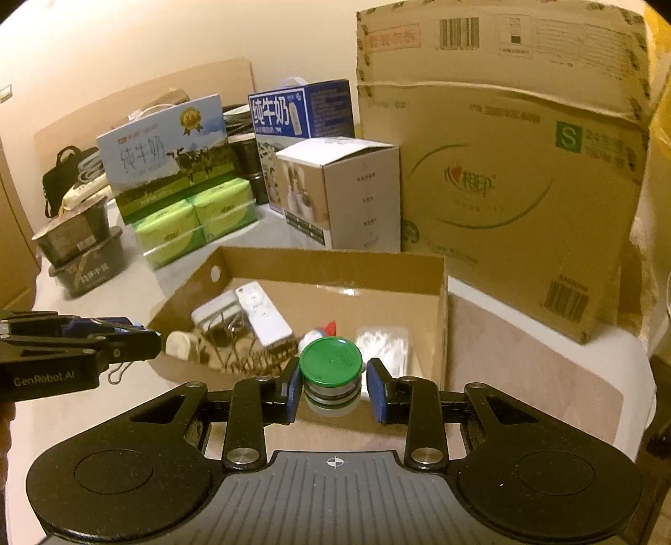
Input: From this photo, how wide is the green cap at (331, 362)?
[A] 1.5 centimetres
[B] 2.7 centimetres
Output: B
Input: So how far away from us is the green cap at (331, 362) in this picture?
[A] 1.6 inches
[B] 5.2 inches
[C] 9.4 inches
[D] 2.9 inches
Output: B
